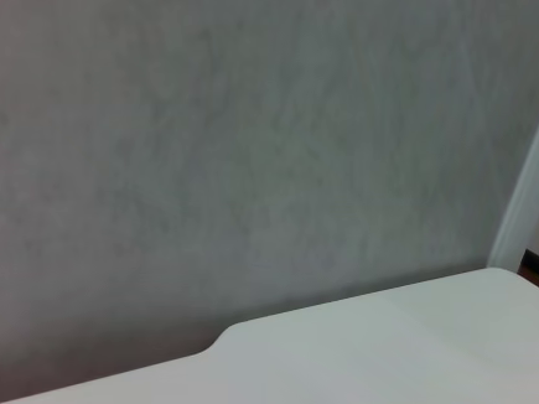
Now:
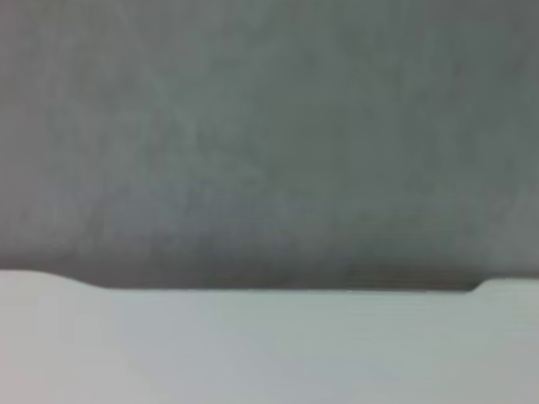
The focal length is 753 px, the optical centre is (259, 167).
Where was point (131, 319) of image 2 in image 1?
out of view
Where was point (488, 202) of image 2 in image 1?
[224, 245]
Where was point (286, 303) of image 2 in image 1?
out of view
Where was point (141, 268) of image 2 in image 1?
out of view
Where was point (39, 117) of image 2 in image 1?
out of view
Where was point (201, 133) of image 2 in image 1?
out of view
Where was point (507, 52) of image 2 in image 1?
[215, 94]
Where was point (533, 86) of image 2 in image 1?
[252, 122]
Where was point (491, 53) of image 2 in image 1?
[195, 98]
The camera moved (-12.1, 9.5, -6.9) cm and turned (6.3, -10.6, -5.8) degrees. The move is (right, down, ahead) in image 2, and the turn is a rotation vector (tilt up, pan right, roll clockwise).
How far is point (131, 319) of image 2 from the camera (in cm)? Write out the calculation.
Match in image 1: out of view, so can't triangulate
Estimated depth ≈ 46.0 cm
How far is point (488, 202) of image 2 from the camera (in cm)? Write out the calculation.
Match in image 1: (224, 245)
Lens distortion: small
Corrected for the turn = (224, 245) rotated by (-6.3, 10.6, 5.8) degrees = (352, 334)
Parallax in x = 352 - 488 = -136 px
Pixels from centre = 352 - 259 = 93 px
Depth = (focal length × move right - pixels from centre × move ahead) / parallax = (753 × (-12.1) - 93 × (-6.9)) / (-136) = (-9111.3 - (-641.7)) / (-136) = -8469.6 / (-136) = 62.3 cm
